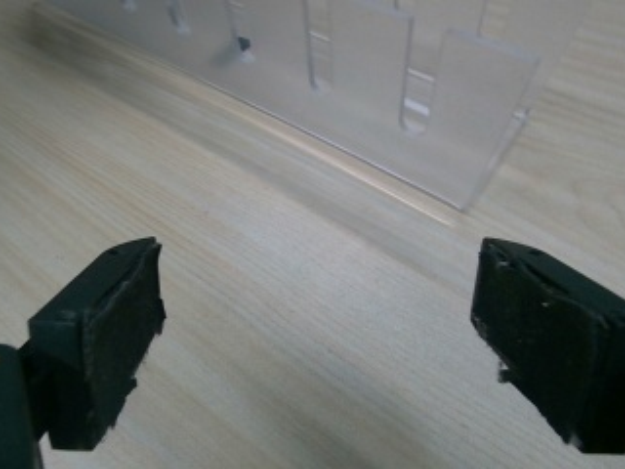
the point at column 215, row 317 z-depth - 14.7cm
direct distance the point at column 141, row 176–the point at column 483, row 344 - 14.9cm
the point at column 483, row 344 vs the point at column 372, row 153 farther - the point at column 372, row 153
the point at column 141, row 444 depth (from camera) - 12.5cm
